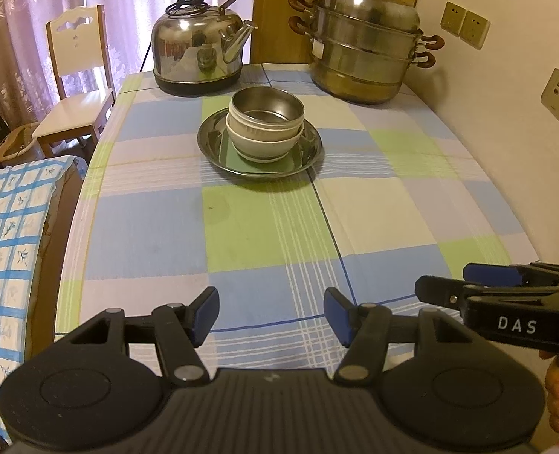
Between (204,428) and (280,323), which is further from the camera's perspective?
(280,323)

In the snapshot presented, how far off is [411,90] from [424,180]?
1.528 feet

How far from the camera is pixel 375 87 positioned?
0.575m

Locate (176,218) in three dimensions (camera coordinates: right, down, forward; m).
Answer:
(-0.146, -0.011, 0.378)

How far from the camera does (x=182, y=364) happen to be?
6.2cm

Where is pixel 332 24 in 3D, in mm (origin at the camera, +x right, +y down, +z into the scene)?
(121, -445, 492)

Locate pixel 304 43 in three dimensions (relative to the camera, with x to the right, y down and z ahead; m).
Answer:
(0.079, -0.540, 0.698)

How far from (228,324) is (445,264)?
0.330 metres

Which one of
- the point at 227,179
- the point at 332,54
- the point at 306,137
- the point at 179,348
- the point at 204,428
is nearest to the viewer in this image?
the point at 204,428

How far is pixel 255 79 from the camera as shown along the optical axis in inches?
25.97

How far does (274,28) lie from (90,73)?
128.9 cm

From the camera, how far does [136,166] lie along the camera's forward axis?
42.9 cm

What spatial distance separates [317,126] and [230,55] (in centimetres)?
24.9

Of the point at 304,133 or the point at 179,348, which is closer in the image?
the point at 179,348

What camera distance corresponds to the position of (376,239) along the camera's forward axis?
15.54 inches

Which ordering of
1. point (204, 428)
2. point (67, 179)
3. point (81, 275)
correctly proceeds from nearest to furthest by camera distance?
point (204, 428) < point (81, 275) < point (67, 179)

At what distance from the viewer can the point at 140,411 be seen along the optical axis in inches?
1.71

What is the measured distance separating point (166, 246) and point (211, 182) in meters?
0.130

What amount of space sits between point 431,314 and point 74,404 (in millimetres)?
109

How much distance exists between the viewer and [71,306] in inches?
10.82

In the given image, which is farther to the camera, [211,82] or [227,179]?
[211,82]

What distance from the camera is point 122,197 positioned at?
38.8 centimetres

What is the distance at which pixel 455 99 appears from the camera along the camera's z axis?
1.956 ft
